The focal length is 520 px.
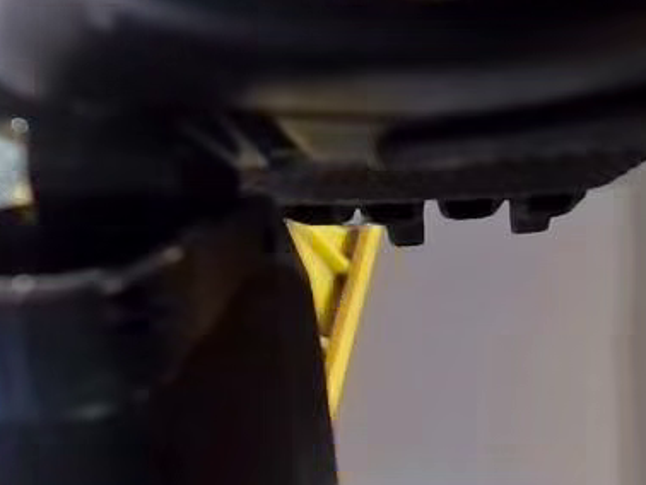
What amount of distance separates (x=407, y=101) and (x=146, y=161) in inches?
1.15

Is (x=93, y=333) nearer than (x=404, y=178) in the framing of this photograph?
Yes

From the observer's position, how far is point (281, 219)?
0.07 meters

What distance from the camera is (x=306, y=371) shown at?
66mm

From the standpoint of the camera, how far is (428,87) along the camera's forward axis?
0.06 m

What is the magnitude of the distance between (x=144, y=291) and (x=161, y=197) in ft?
0.04

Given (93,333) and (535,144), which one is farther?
(535,144)

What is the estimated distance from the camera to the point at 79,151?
0.185 feet

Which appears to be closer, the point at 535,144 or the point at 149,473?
the point at 149,473

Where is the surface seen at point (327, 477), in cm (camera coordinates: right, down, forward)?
(0.0, 3.3, 7.0)

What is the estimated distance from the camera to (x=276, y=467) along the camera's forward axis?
5.9 centimetres

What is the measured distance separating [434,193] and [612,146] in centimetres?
2.6

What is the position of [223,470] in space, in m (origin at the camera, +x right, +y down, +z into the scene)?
(-0.010, 0.023, 0.052)

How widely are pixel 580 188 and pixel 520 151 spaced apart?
0.02 meters

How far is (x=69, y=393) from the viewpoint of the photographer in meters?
0.04

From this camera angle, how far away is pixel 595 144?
0.07 m

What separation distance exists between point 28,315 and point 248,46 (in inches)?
1.31

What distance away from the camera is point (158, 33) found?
5.6cm

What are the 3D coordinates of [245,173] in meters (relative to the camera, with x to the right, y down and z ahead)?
(-0.010, -0.008, 0.068)

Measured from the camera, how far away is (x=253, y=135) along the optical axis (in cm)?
6.5
